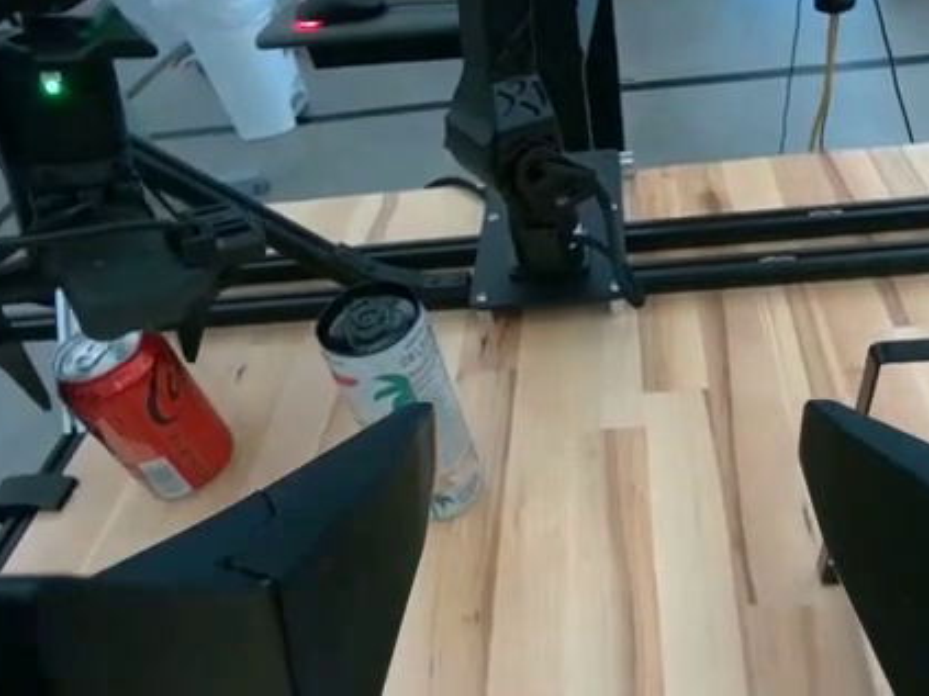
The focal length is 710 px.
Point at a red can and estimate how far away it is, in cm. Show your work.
Location: (128, 387)
Endpoints: (84, 337), (212, 479)
Size in pixels = sqrt((212 - 84)**2 + (479 - 337)**2) = 191 px
True size ~ 12.5 cm
Distance = focal length * true size / size in pixels = 710 * 12.5 / 191 = 46.5 cm
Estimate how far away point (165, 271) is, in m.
0.349
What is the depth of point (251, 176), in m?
2.593
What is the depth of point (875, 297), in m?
0.547
